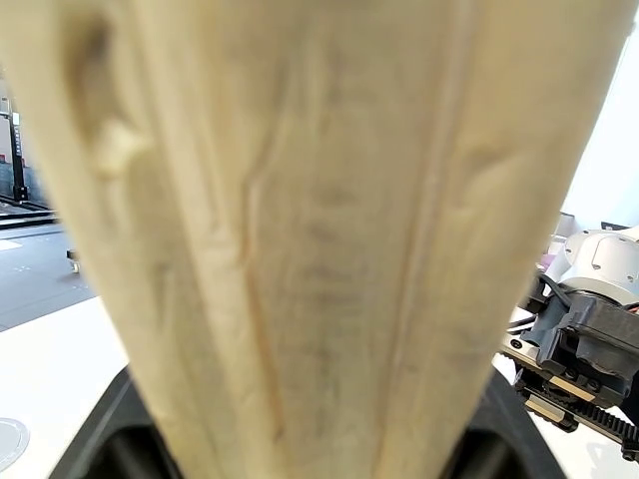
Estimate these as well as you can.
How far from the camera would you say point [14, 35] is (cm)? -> Close to 3.5 cm.
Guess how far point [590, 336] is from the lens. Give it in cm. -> Depth: 14.2 cm.
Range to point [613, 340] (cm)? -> Looks like 13.9 cm.
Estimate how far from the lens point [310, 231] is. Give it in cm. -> Around 4.5 cm.
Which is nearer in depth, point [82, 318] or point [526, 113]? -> Closer: point [526, 113]
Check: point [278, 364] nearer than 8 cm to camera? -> Yes
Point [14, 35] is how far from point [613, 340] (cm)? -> Roughly 21.1 cm in a straight line.
